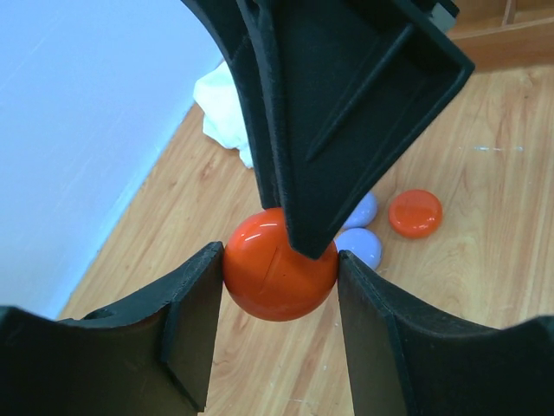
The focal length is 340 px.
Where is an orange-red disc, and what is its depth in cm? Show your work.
Pixel: (277, 282)
Endpoints: (229, 238), (324, 299)
Span in pixels = √((324 - 229)² + (299 - 238)²) = 113 px
True span ≈ 4.7 cm
Depth = focal length × true span / span in pixels = 340 × 4.7 / 113 = 14.1 cm
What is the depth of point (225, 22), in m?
0.145
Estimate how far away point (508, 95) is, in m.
0.349
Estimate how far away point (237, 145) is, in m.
0.496
